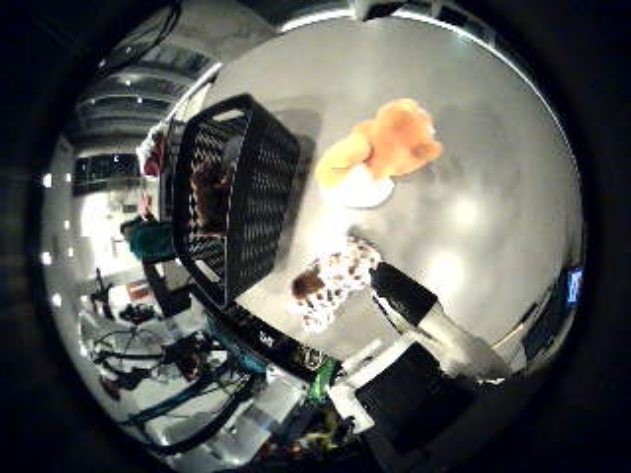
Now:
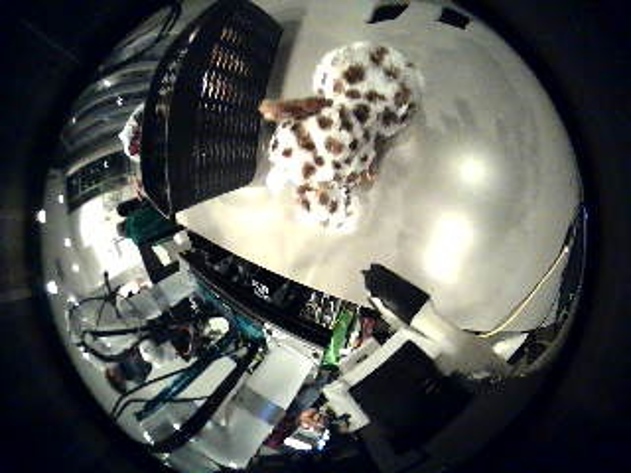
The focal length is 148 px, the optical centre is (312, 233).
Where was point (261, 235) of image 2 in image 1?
[271, 306]
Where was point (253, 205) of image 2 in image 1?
[268, 288]
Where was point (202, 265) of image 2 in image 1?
[214, 308]
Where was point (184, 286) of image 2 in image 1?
[196, 322]
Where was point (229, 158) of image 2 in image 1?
[257, 269]
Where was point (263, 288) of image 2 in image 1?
[268, 339]
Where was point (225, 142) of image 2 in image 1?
[256, 262]
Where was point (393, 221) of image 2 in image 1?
[356, 319]
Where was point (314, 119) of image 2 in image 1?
[312, 294]
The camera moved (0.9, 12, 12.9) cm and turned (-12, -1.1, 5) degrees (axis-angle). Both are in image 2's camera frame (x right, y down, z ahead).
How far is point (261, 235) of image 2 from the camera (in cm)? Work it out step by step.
Same point in image 1: (271, 306)
Lens distortion: too large to triangulate
Depth by eye ~ 26.8 cm
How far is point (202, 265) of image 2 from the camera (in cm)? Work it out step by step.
Same point in image 1: (214, 308)
Lens distortion: too large to triangulate
Depth by eye ~ 41.9 cm
